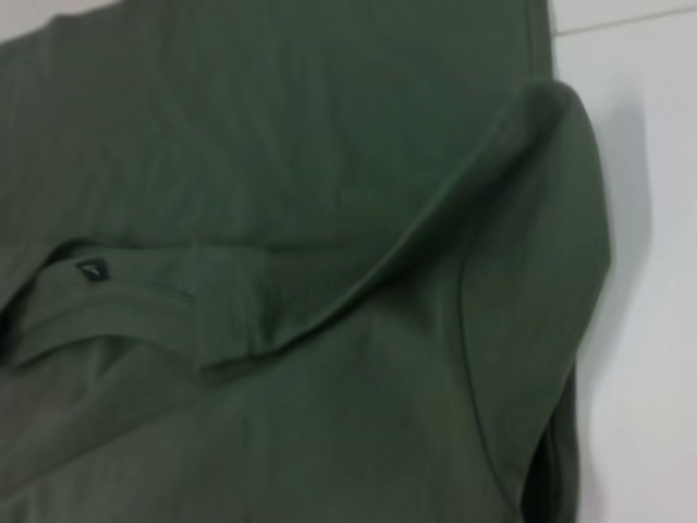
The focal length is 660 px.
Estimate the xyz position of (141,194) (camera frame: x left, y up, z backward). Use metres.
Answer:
(0.132, 0.043, -0.410)

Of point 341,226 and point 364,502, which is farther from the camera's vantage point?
point 341,226

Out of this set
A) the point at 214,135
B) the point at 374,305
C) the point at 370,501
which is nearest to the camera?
the point at 370,501

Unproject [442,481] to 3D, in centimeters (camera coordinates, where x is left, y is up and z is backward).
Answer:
(-3.3, -8.1, -24.9)

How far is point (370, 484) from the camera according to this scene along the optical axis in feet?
0.854

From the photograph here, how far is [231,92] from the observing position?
42.4 centimetres

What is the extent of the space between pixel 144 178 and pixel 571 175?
0.262 metres

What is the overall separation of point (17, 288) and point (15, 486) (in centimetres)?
12.9

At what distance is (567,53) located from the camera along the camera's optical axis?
332 mm

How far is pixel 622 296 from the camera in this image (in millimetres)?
263

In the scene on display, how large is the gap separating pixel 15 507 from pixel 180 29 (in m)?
0.332

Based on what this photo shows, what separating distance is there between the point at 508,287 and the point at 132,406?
0.631 ft

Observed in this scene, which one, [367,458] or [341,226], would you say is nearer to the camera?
[367,458]

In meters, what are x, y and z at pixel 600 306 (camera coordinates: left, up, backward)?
(-0.098, -0.017, -0.265)

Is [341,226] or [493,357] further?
[341,226]

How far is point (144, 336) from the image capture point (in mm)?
350

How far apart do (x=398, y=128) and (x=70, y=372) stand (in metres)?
0.219

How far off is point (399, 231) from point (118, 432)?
0.168 meters

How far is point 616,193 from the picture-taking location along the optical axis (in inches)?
11.21

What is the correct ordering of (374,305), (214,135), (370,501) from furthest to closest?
(214,135)
(374,305)
(370,501)

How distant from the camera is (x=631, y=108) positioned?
0.302 metres

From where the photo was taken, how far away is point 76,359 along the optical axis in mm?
361

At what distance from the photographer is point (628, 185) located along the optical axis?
0.284 m
